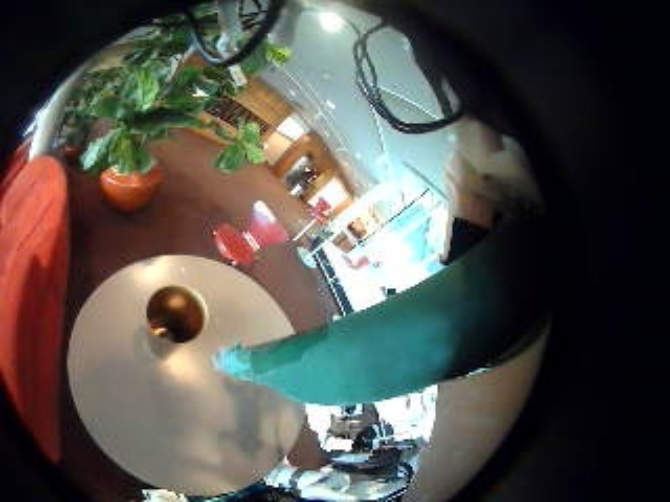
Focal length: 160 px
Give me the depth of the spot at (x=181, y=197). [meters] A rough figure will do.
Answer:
1.91m
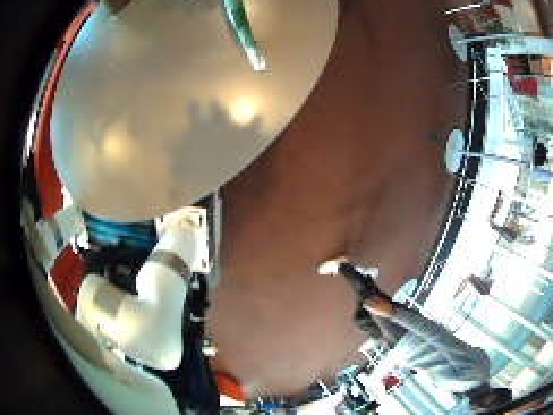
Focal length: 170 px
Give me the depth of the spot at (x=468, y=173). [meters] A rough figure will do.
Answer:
1.33m
